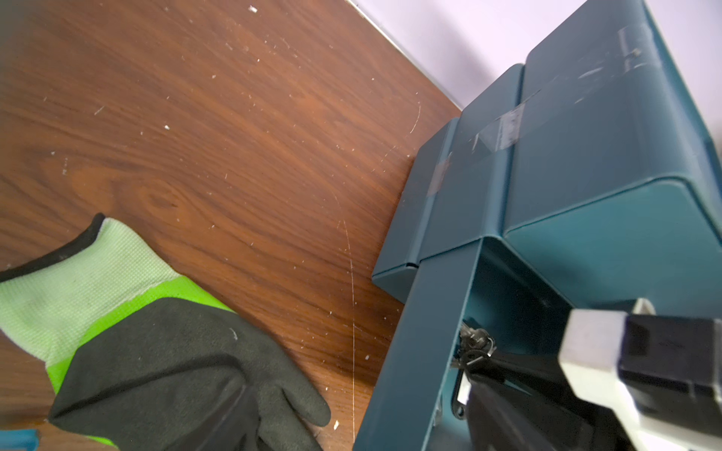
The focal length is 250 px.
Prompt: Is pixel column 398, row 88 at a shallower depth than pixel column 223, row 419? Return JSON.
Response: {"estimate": false}

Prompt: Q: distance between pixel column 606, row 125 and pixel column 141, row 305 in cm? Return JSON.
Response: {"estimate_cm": 29.5}

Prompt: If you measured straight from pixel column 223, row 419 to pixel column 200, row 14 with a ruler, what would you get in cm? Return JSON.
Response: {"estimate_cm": 34.4}

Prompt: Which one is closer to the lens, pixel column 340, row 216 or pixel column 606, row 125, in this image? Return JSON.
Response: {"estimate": "pixel column 606, row 125"}

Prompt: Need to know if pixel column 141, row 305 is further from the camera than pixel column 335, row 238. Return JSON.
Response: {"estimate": false}

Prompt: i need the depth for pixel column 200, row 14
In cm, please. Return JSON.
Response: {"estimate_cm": 25.6}

